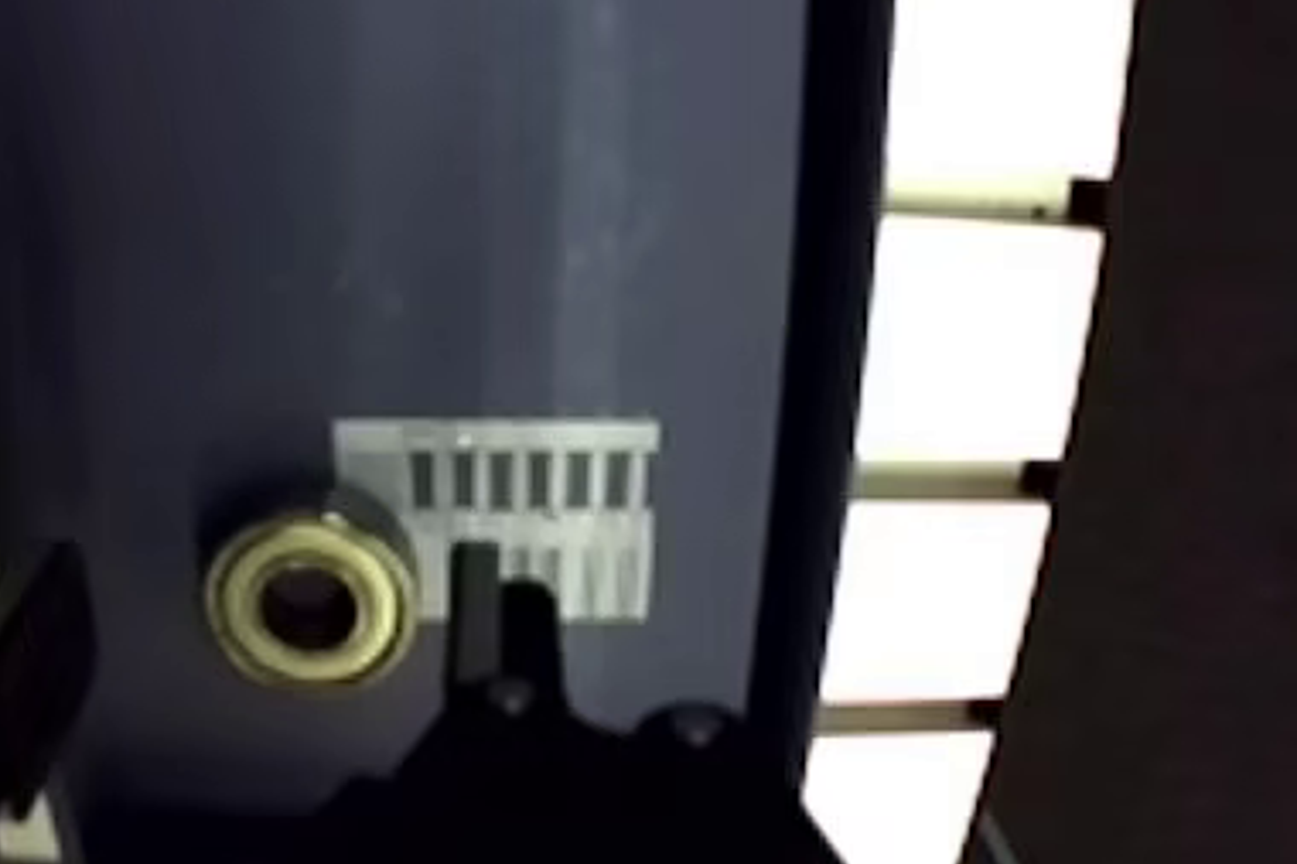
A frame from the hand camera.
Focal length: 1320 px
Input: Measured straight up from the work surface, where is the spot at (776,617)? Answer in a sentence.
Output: It's 0.0 inches up.
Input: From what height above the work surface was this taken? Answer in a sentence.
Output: The camera is at 7.3 inches.
